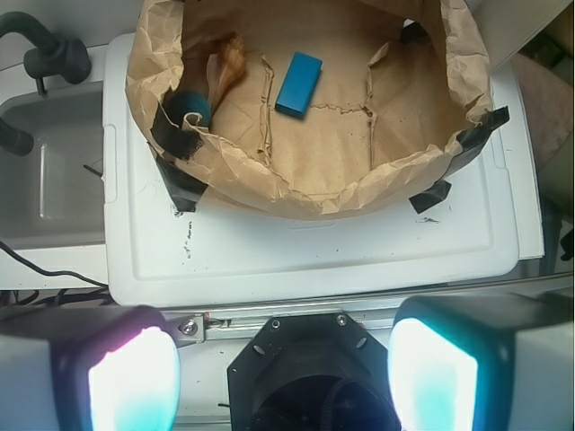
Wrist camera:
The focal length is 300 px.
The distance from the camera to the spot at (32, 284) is 30.3 centimeters.
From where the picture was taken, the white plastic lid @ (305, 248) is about 29.0 centimeters away.
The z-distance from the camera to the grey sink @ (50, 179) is 37.0 centimeters.
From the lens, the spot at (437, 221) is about 29.0 centimeters away.
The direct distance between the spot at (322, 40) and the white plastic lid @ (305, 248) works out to 21.7 centimeters.
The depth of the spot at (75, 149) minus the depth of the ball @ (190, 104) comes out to 10.3 centimeters.
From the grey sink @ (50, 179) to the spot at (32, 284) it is 14.3 centimeters.
